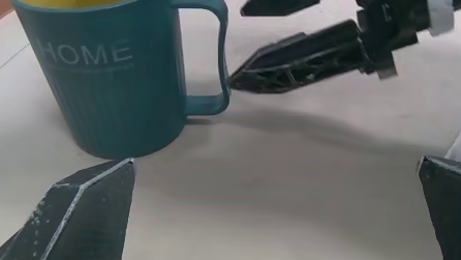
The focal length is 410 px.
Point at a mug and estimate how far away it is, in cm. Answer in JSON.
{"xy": [97, 9], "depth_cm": 17.2}
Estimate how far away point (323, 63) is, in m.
0.209
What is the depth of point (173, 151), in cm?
22.7
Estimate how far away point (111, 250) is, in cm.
8.3
